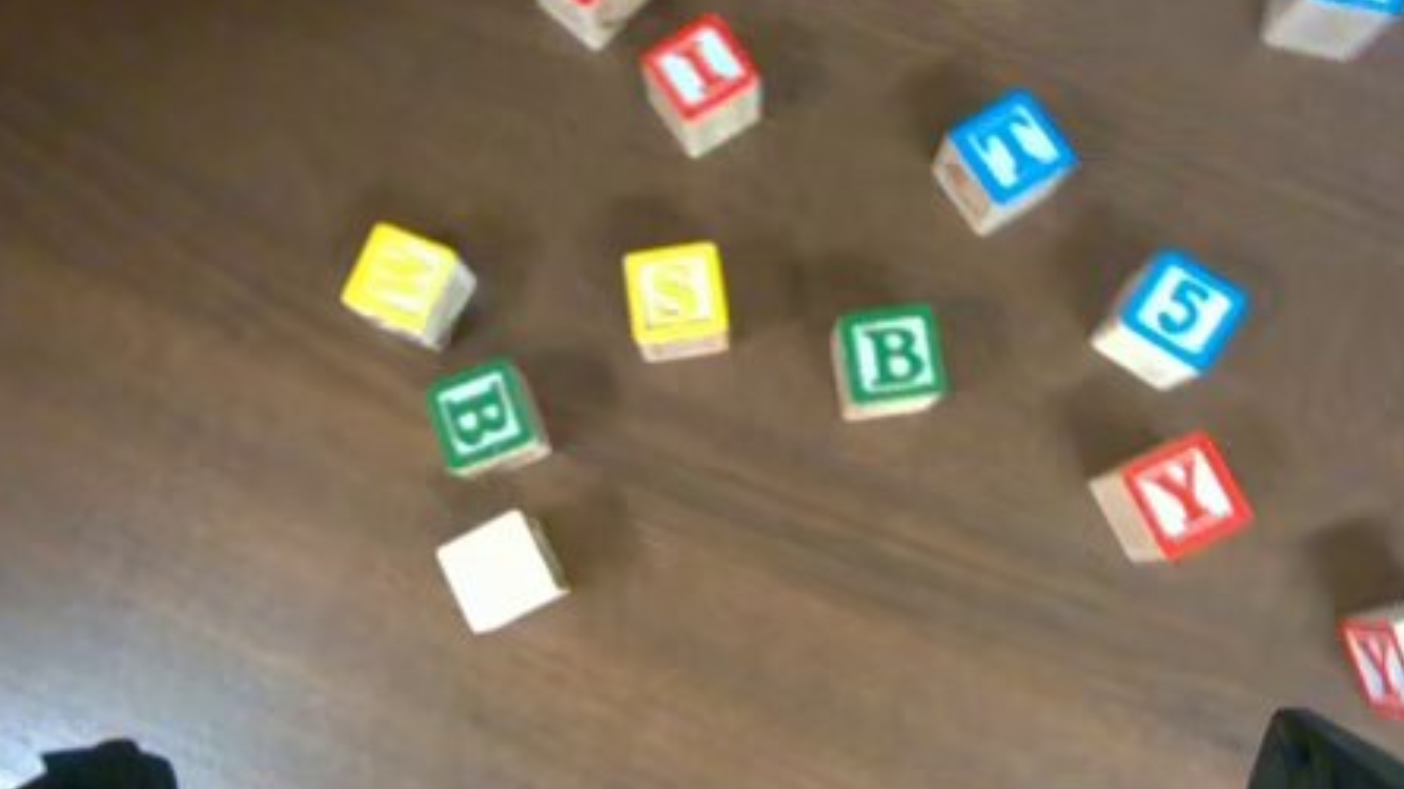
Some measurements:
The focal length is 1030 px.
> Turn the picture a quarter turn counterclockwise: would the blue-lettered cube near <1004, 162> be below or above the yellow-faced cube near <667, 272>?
Above.
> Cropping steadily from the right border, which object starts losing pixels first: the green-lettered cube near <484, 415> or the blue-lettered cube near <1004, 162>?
The blue-lettered cube.
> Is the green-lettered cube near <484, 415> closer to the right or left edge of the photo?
Left.
